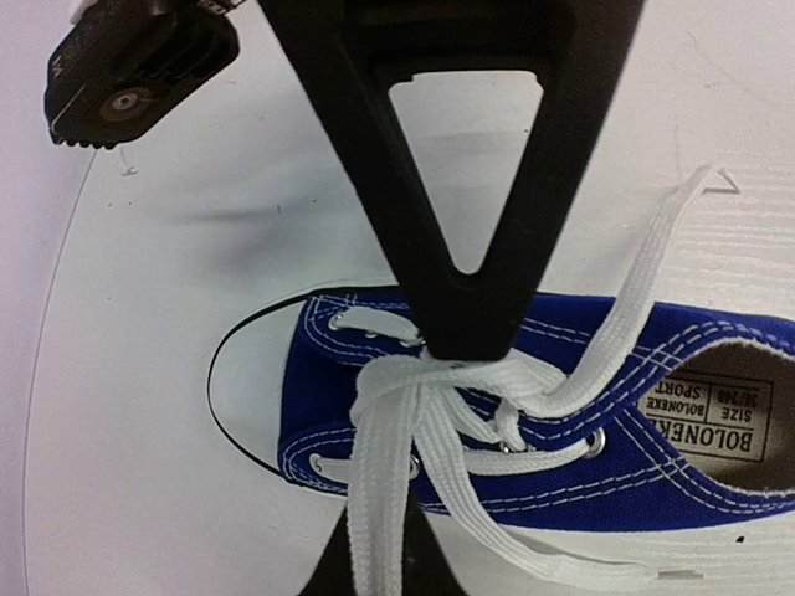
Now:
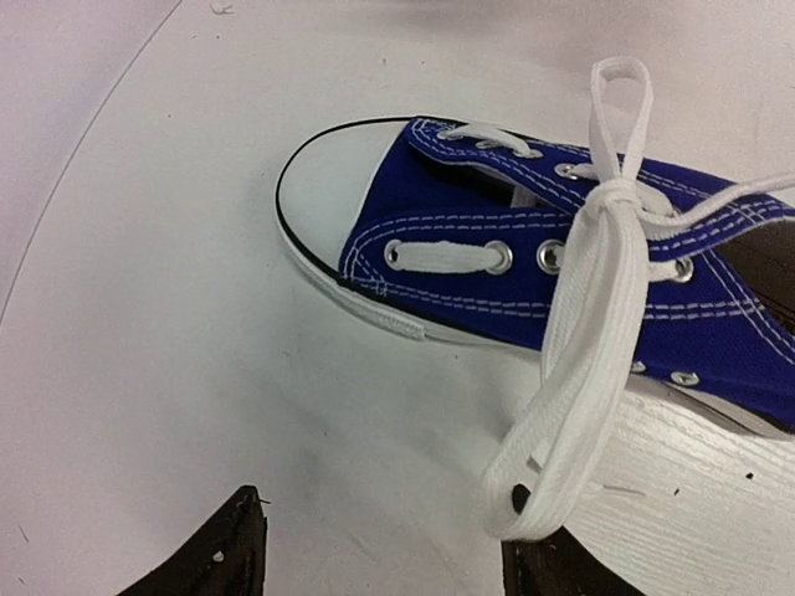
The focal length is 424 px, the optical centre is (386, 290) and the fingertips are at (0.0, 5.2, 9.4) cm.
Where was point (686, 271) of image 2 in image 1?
[597, 443]
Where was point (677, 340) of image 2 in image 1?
[595, 518]
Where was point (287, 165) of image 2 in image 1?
[209, 376]
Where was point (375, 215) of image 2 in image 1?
[292, 429]
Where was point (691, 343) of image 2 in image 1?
[611, 518]
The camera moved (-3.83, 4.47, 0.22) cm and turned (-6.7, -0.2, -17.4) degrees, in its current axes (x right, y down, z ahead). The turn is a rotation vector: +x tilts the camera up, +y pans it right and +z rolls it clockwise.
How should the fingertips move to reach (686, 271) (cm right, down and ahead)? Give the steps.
Match in image 1: (597, 443)
Lens distortion: too large to triangulate
Depth ≈ 9.0 cm
Right of the camera ≈ 7.7 cm
Down from the camera ≈ -0.5 cm
From the fingertips = (right, down, depth) − fingertips = (7.7, -0.5, 9.0) − (0.0, 5.2, 9.4) = (7.7, -5.7, -0.4) cm
If I closed now, would that point be between the fingertips? no
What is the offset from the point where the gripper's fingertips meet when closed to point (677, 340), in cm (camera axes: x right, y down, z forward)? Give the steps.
Match in image 1: (595, 518)
Lens distortion: too large to triangulate
Depth ≈ 8.9 cm
Right of the camera ≈ 7.4 cm
Down from the camera ≈ 1.3 cm
From the fingertips = (right, down, depth) − fingertips = (7.4, 1.3, 8.9) − (0.0, 5.2, 9.4) = (7.4, -3.9, -0.5) cm
If I closed now, would that point be between the fingertips? no
